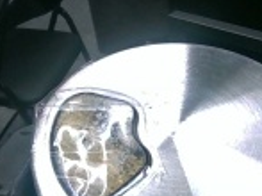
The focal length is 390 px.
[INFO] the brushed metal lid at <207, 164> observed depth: 7.5 centimetres.
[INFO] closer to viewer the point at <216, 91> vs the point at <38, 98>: The point at <216, 91>.
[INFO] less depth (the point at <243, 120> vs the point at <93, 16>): The point at <243, 120>.
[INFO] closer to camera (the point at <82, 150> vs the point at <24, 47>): The point at <82, 150>.
